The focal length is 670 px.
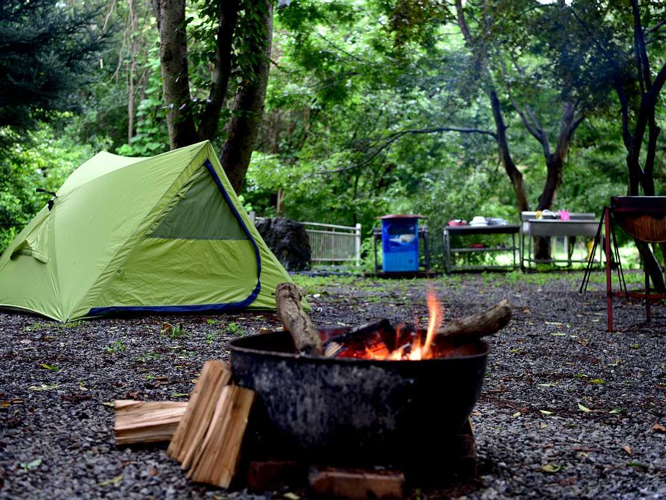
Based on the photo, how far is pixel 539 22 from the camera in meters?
9.15

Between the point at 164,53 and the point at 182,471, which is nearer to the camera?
the point at 182,471

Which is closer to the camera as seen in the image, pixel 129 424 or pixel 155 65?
pixel 129 424

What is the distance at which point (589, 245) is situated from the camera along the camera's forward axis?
60.8ft

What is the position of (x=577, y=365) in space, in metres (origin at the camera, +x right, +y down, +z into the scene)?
(1.56, 0.73, 4.22)

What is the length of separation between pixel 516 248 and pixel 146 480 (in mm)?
12094

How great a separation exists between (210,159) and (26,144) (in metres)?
6.88

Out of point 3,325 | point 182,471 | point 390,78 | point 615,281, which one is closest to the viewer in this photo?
point 182,471

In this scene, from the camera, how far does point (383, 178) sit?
2165cm

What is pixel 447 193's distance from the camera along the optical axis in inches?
662

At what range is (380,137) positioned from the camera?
15.3 metres

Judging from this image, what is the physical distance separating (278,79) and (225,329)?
30.9 ft

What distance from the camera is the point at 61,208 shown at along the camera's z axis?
682 centimetres

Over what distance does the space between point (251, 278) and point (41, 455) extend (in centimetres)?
418

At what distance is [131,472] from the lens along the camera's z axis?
2.23 m

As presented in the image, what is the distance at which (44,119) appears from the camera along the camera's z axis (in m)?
10.6

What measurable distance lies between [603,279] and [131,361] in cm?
943

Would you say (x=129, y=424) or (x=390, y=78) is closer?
(x=129, y=424)

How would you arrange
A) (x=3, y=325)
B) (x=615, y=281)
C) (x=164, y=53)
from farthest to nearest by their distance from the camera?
(x=615, y=281) → (x=164, y=53) → (x=3, y=325)

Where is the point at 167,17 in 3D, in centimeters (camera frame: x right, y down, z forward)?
(-176, -248, 717)

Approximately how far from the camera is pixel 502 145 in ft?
48.3

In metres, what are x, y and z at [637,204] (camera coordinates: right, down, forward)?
(2.42, -0.36, 5.25)

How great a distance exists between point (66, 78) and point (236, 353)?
884 centimetres
